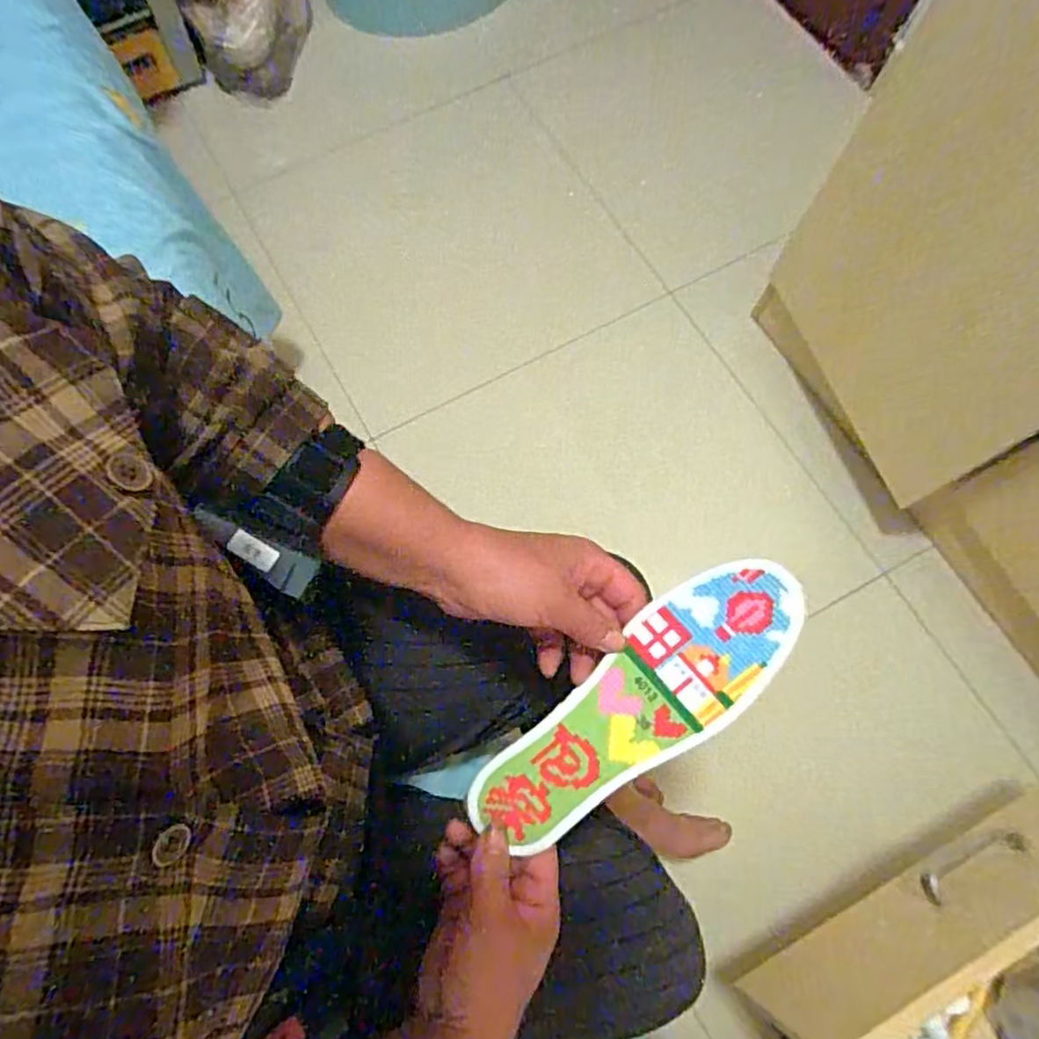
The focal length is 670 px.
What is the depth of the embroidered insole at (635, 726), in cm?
36.4
